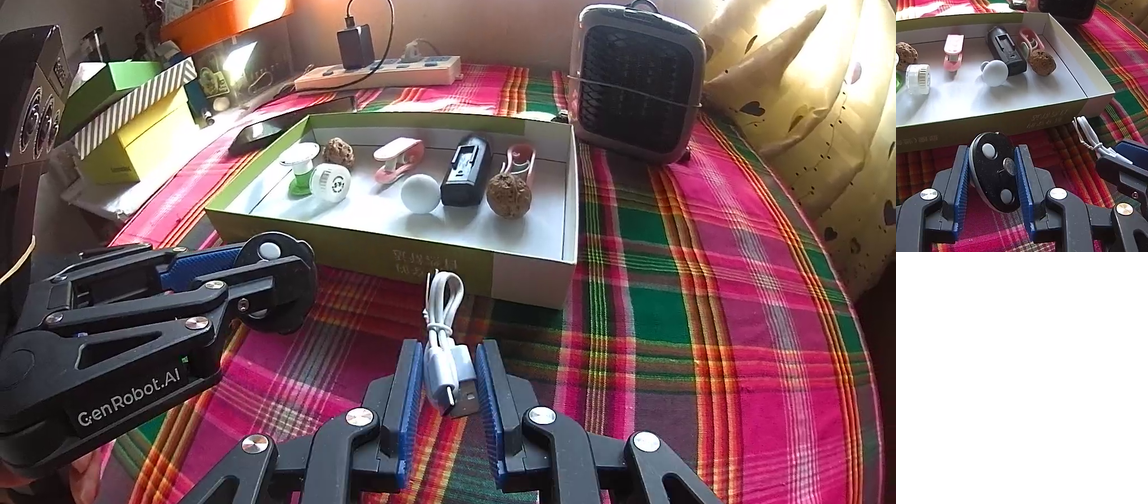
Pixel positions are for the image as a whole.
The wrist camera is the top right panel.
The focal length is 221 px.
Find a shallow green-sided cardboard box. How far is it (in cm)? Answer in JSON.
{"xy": [956, 139], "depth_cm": 16.0}
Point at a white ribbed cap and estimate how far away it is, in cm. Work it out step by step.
Position in the image: (918, 78)
Endpoints: (917, 64), (917, 95)
Apparent size = 95 − 64 = 31 px
Physical size ≈ 2.7 cm
Distance = focal length × physical size / apparent size = 221 × 2.7 / 31 = 19.2 cm
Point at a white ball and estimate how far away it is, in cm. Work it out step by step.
Position in the image: (996, 73)
Endpoints: (981, 73), (1008, 73)
Apparent size = 1008 − 981 = 27 px
Physical size ≈ 2.6 cm
Distance = focal length × physical size / apparent size = 221 × 2.6 / 27 = 21.3 cm
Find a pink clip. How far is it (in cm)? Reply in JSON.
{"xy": [953, 53], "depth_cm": 20.5}
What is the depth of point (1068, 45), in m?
0.241
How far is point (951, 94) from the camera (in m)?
0.203
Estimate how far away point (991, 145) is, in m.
0.115
